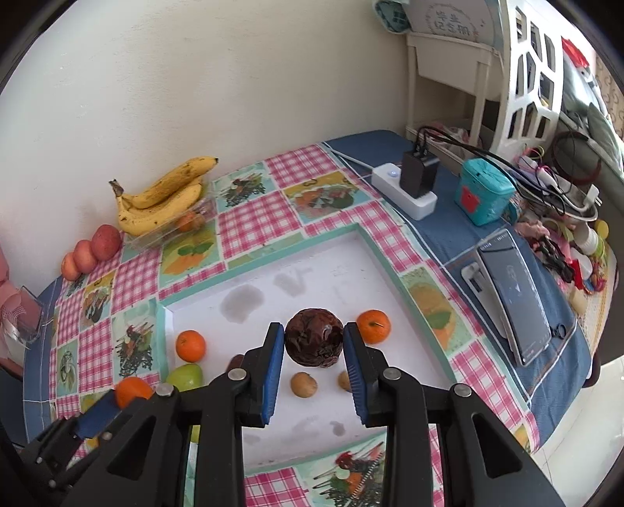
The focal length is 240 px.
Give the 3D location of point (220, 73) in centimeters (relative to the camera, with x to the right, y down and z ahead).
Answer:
(-16.7, -35.8, 30.7)

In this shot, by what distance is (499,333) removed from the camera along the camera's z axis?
0.214 m

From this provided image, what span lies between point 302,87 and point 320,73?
51mm

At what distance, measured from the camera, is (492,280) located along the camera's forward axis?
0.687 feet

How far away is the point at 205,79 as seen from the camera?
0.305 meters

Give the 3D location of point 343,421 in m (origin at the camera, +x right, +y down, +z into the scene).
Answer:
(0.031, 0.150, 0.198)

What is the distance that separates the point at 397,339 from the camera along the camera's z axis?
235 mm

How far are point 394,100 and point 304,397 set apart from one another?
631mm

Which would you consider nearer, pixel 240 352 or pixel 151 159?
pixel 240 352

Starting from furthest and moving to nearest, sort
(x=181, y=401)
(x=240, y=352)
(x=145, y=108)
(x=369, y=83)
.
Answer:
(x=369, y=83) → (x=145, y=108) → (x=240, y=352) → (x=181, y=401)

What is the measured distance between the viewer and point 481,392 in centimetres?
18.3

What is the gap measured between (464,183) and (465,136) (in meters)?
0.246

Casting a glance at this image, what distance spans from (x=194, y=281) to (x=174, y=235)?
12.2 centimetres

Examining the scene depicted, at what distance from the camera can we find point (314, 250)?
12.06 inches

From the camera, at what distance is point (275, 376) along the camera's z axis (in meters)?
0.086

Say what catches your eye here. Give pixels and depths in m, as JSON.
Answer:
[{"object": "desk", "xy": [257, 218], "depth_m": 0.364}, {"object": "white tray", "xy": [363, 257], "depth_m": 0.298}, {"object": "dark wrinkled fruit", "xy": [314, 342], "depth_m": 0.110}, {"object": "green apple", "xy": [185, 375], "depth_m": 0.211}]

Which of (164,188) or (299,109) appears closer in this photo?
(164,188)

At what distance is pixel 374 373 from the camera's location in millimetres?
77
